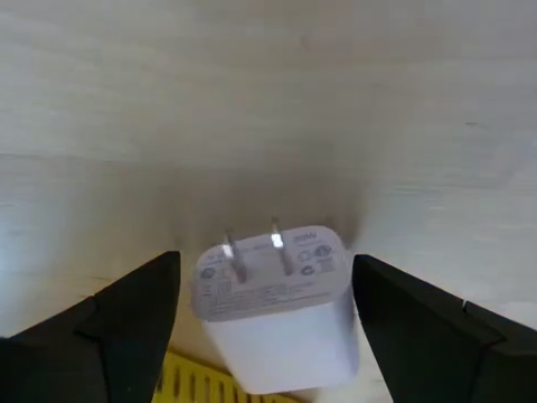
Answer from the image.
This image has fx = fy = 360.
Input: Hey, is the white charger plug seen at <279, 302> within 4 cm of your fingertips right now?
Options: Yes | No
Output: Yes
